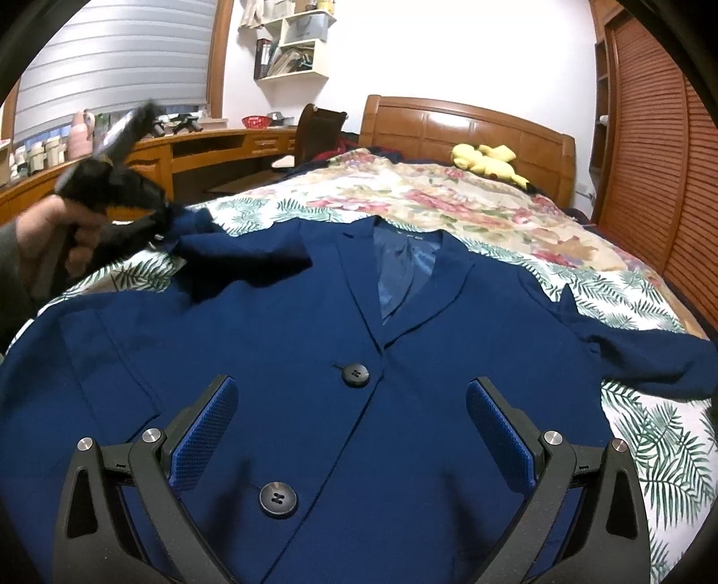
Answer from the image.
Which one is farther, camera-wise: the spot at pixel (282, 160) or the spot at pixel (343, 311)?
The spot at pixel (282, 160)
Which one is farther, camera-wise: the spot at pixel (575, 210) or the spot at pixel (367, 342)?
The spot at pixel (575, 210)
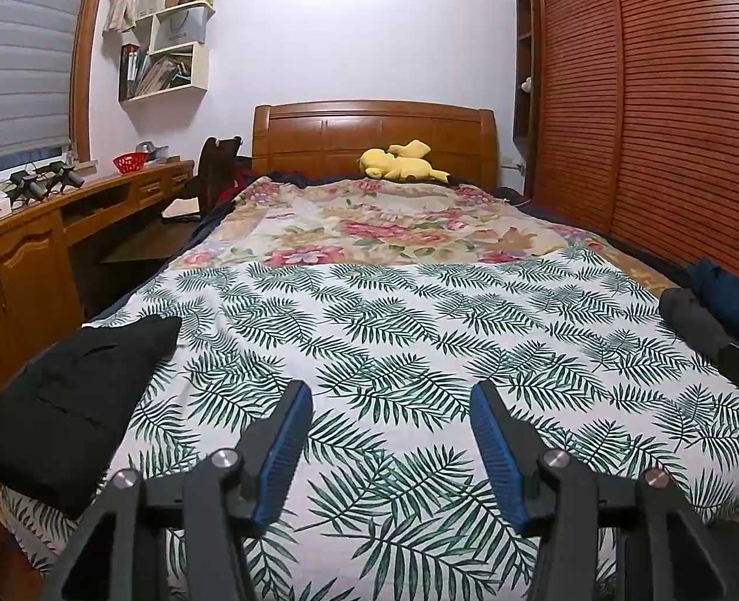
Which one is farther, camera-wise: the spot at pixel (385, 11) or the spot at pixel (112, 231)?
The spot at pixel (385, 11)
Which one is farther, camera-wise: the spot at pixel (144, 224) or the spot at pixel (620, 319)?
The spot at pixel (144, 224)
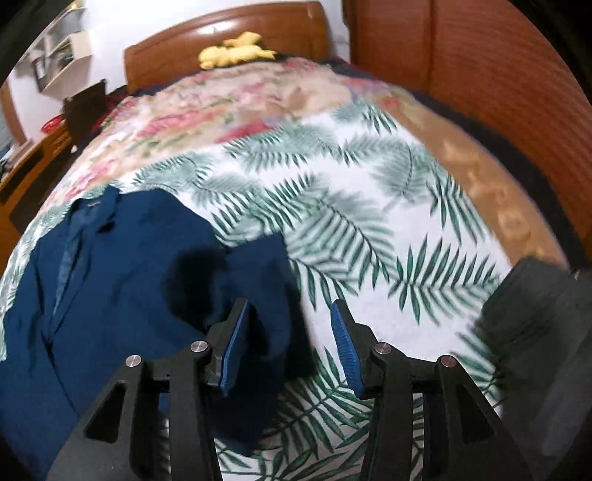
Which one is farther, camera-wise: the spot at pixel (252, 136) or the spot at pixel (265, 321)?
The spot at pixel (252, 136)
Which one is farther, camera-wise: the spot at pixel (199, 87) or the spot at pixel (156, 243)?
The spot at pixel (199, 87)
